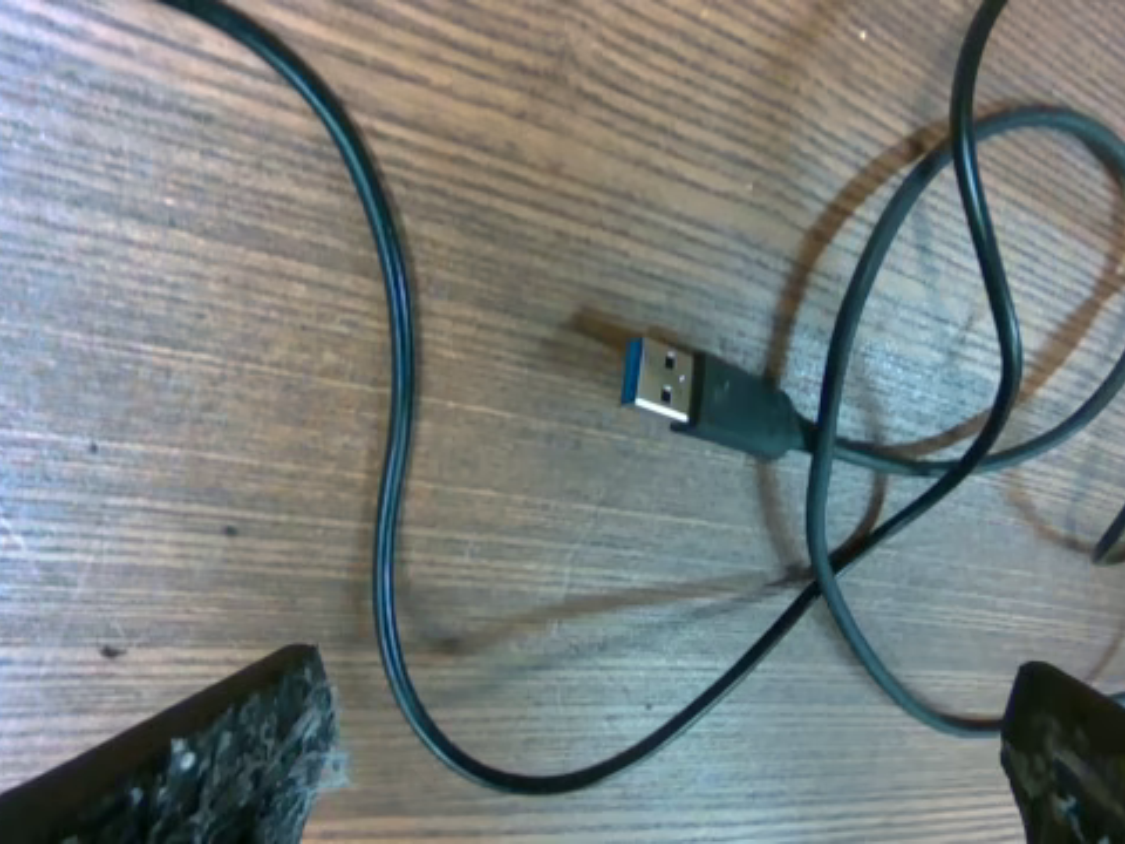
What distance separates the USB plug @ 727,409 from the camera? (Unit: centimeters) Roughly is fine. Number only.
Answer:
14
